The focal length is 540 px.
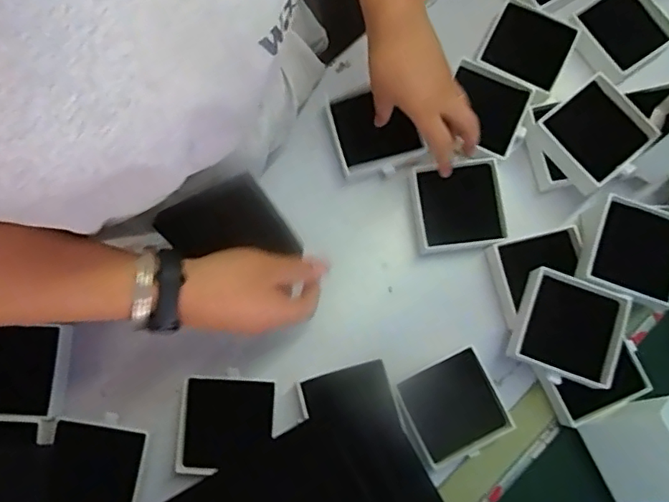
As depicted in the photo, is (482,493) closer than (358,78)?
Yes

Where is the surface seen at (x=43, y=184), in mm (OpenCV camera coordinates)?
(-131, -30, 245)

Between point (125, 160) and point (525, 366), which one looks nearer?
point (125, 160)

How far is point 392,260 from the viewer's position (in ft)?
1.91

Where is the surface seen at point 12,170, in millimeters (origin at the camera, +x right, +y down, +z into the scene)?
(-137, -34, 231)

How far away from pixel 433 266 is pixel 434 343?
8.4cm

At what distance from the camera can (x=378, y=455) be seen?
1.653 ft

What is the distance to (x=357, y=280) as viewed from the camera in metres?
0.57

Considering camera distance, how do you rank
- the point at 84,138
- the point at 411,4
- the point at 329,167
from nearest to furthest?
1. the point at 84,138
2. the point at 411,4
3. the point at 329,167

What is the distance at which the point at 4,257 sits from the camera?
34.2 cm

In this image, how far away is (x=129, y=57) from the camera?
0.24 m

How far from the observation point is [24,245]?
0.35m

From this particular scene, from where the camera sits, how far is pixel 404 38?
0.45 meters

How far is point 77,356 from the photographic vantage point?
543mm

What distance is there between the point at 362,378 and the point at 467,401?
0.11m

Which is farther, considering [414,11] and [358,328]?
[358,328]

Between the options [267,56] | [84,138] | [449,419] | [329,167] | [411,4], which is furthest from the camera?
[329,167]

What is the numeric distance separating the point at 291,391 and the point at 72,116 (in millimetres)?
359

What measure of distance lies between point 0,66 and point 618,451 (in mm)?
563

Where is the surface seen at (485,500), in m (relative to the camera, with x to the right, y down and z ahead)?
(0.150, 0.249, 0.543)

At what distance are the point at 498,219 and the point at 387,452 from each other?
25.8 centimetres

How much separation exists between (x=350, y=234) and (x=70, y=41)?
39.3cm

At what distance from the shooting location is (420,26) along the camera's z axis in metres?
0.46
